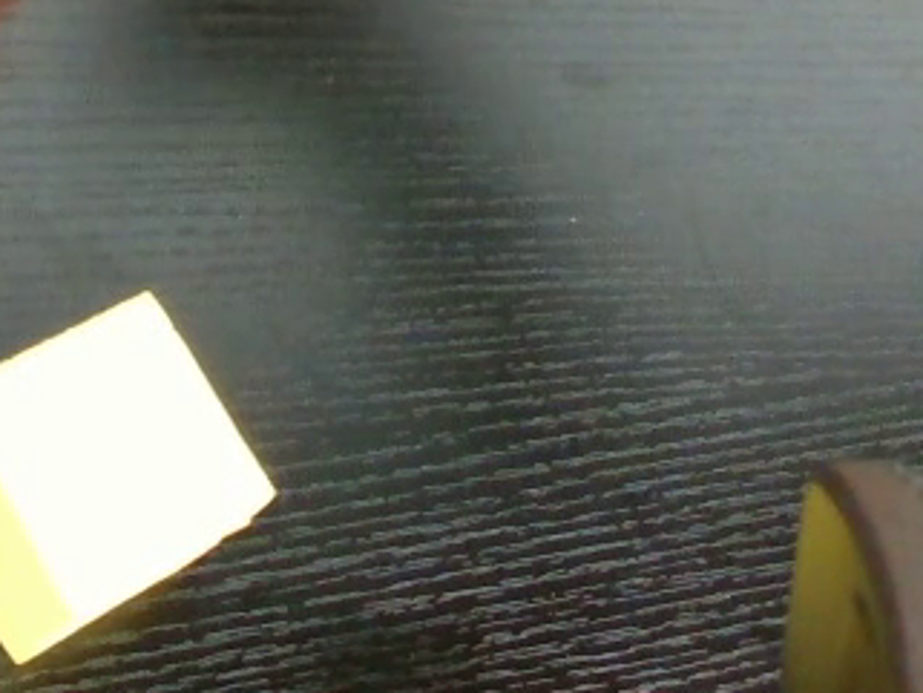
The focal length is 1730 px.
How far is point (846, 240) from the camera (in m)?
0.370
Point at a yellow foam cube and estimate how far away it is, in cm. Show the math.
Position in the image: (84, 470)
Opposite edges: (12, 357), (149, 586)
Span in the image = √((149 − 12)² + (586 − 357)²) = 267 px
Actual span ≈ 3.8 cm
Depth = focal length × actual span ÷ span in the image = 1730 × 3.8 ÷ 267 = 24.6 cm
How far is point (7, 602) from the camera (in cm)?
25.9
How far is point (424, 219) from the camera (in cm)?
33.5
